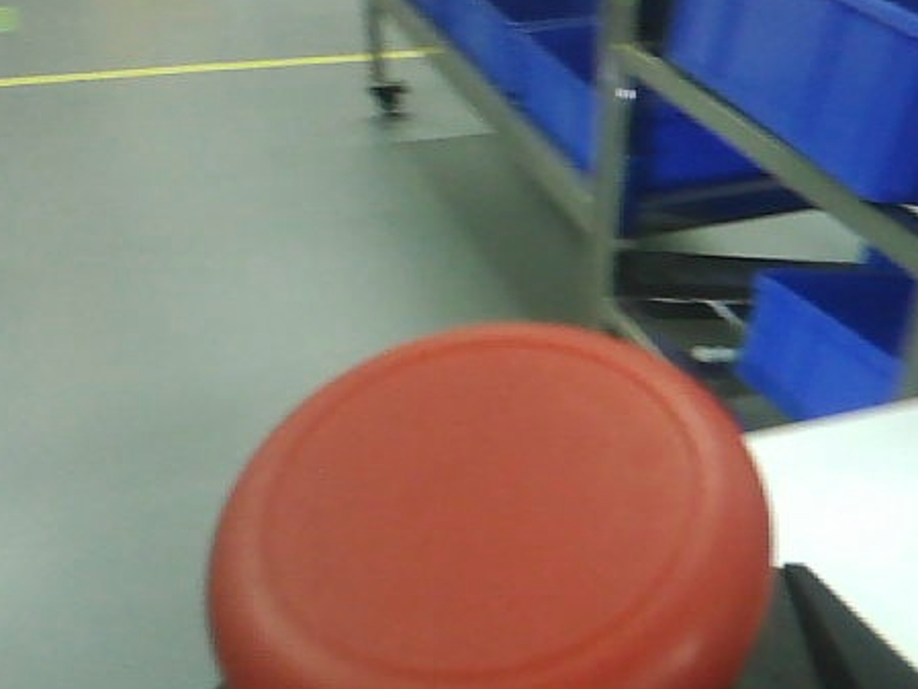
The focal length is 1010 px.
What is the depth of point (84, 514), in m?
1.538
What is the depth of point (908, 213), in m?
0.989
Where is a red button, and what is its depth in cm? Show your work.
Position in the image: (489, 567)
Endpoints: (222, 663), (756, 474)
Span in the image = √((756 − 222)² + (663 − 474)²) = 566 px
True span ≈ 4.1 cm
Depth = focal length × true span / span in the image = 1010 × 4.1 / 566 = 7.3 cm
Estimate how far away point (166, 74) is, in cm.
311.1
